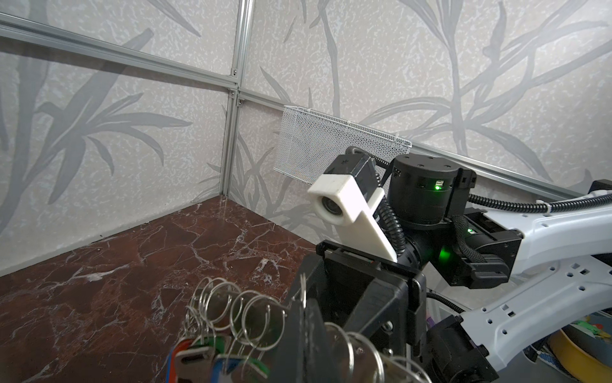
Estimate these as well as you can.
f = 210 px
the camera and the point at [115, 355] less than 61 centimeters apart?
yes
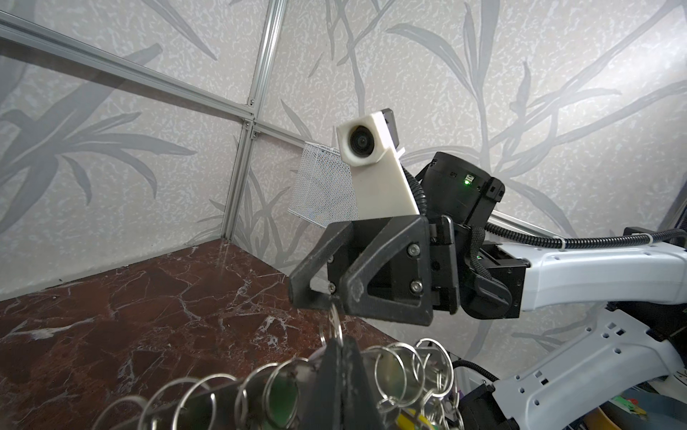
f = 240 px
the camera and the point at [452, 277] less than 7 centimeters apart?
no
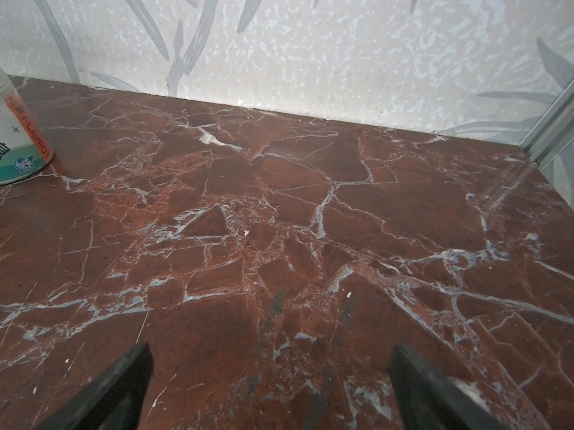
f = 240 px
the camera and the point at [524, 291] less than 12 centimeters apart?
no
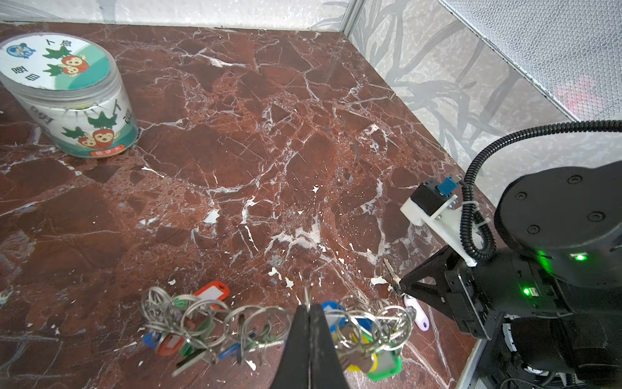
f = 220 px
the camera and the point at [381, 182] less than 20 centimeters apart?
no
